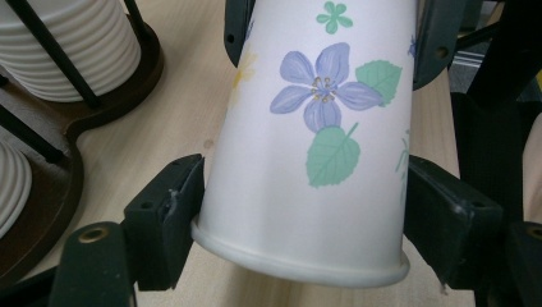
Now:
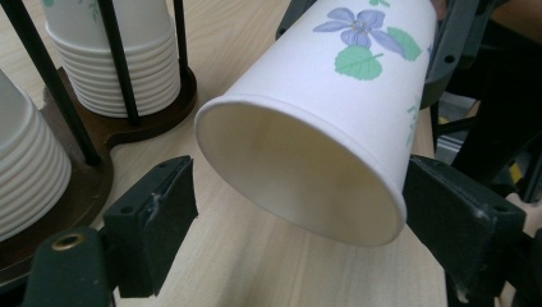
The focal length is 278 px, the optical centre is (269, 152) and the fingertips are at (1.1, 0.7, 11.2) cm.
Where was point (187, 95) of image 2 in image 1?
[150, 59]
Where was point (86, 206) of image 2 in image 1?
[54, 210]
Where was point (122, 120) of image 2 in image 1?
[79, 104]
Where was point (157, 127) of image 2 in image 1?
[122, 104]
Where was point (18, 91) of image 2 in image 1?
out of view
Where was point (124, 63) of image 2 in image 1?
[49, 36]
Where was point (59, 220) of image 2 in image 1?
[28, 230]
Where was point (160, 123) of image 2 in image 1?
[124, 99]
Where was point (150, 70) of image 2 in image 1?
[91, 39]
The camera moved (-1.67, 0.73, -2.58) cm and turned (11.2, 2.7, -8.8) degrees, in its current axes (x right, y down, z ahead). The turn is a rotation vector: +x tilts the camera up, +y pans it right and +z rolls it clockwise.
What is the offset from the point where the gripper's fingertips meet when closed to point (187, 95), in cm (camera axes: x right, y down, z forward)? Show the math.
In image 1: (150, 59)
Lens distortion: small
Corrected for the turn = (150, 59) rotated by (-11.2, -2.7, 8.8) degrees = (152, 98)
Disparity in x = 152 - 187 = -35 px
Pixels from centre = 152 - 269 = -117 px
Depth = (focal length * move right - pixels from centre * move ahead) / disparity = (278 * (-1.67) - (-117) * (-2.58)) / (-35) = (-464.26 - 301.86) / (-35) = -766.12 / (-35) = 21.9 cm
Right of the camera = (x - centre x) * depth / focal length = (187 - 269) * 21.9 / 278 = -6.5 cm
Down from the camera = (y - centre y) * depth / focal length = (95 - 152) * 21.9 / 278 = -4.5 cm
Offset = (right, down, depth) - fingertips = (-6.5, -4.5, 21.9) - (1.1, 0.7, 11.2) = (-7.6, -5.2, 10.7) cm
Would closing now pinch that exact spot? no
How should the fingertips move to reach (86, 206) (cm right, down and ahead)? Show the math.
In image 1: (54, 210)
Lens distortion: small
Corrected for the turn = (54, 210) rotated by (-11.2, -2.7, 8.8) degrees = (9, 234)
Disparity in x = 9 - 86 = -77 px
Pixels from centre = 9 - 269 = -260 px
Depth = (focal length * move right - pixels from centre * move ahead) / disparity = (278 * (-1.67) - (-260) * (-2.58)) / (-77) = (-464.26 - 670.8) / (-77) = -1135.06 / (-77) = 14.7 cm
Right of the camera ≈ -9.8 cm
Down from the camera ≈ 2.9 cm
Offset = (right, down, depth) - fingertips = (-9.8, 2.9, 14.7) - (1.1, 0.7, 11.2) = (-10.9, 2.2, 3.5) cm
Would closing now pinch that exact spot? no
